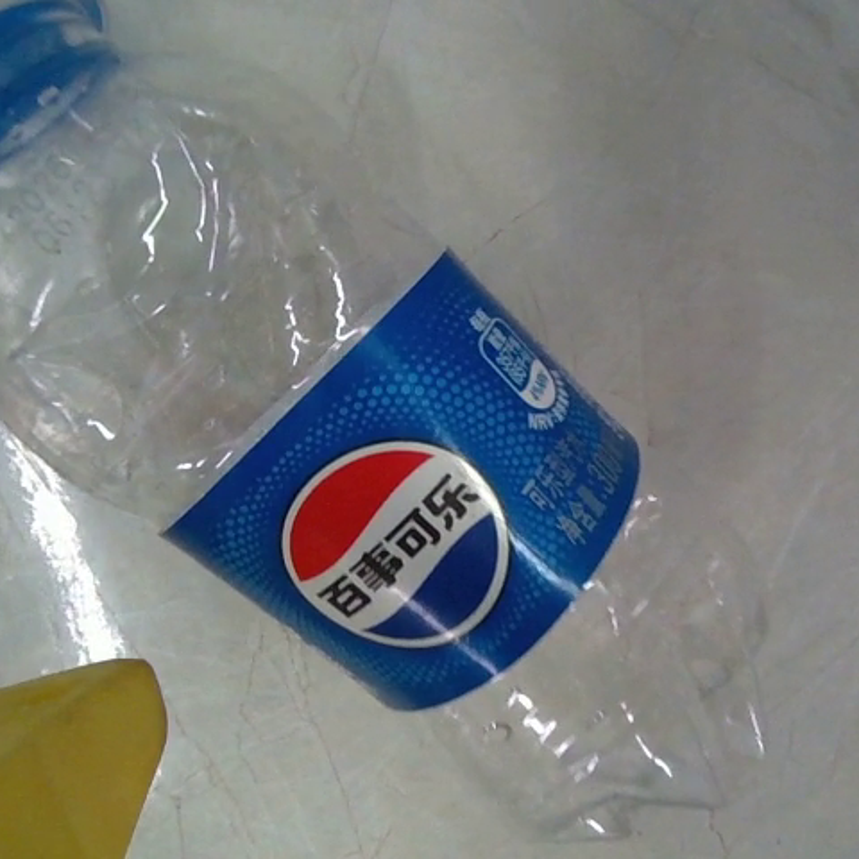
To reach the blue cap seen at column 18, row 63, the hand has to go left.
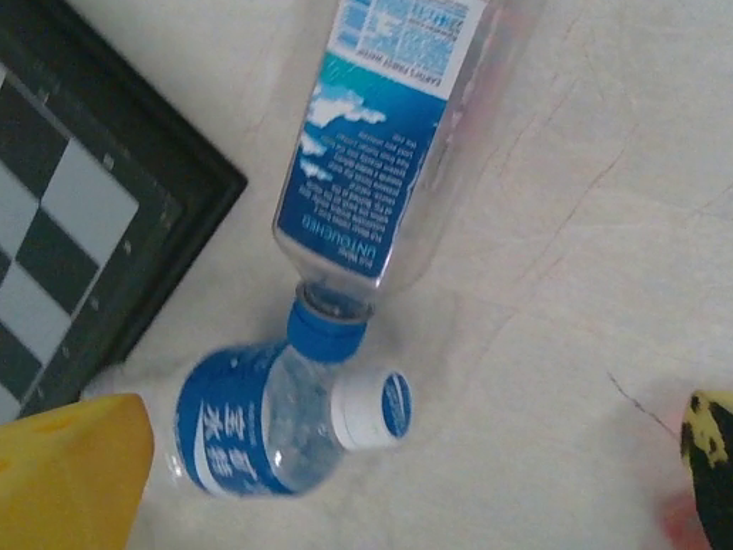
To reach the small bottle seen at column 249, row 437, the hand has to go left.
